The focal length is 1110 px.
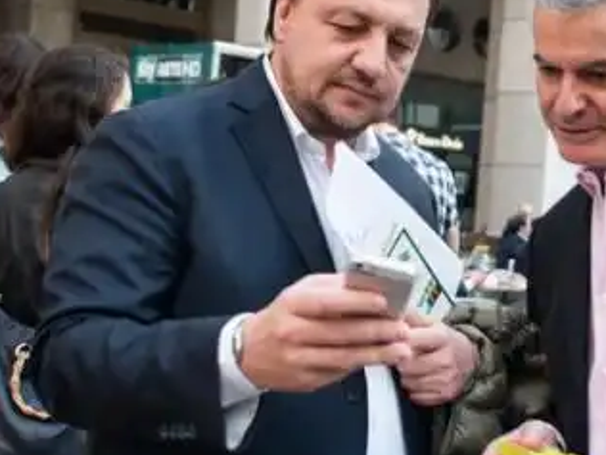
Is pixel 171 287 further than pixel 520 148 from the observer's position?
No

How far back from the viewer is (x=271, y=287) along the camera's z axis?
1484mm

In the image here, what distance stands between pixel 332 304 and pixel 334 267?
37 centimetres

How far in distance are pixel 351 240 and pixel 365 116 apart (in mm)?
239

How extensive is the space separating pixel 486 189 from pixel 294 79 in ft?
52.3

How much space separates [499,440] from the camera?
1578 millimetres

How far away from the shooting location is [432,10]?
5.67ft

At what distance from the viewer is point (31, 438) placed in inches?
107

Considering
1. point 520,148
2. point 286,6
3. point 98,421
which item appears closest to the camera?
point 98,421

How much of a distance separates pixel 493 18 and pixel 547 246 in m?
16.9

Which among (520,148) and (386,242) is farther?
(520,148)

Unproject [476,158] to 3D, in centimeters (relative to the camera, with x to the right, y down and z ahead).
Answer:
(434, -172, 2734)

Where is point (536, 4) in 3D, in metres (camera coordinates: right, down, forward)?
(0.34, -0.33, 1.62)

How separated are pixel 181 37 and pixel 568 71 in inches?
872

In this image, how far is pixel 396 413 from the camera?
1.68 meters

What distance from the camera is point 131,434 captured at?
1.50 meters

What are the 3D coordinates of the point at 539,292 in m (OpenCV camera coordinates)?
(0.39, 0.11, 1.81)

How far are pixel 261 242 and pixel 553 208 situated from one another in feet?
1.90

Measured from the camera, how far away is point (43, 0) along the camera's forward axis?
20.4 metres

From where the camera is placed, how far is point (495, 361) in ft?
5.66

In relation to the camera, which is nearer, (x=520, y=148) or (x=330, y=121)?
(x=330, y=121)

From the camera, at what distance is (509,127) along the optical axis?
16.7 metres

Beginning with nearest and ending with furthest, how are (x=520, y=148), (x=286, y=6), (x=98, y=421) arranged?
(x=98, y=421), (x=286, y=6), (x=520, y=148)
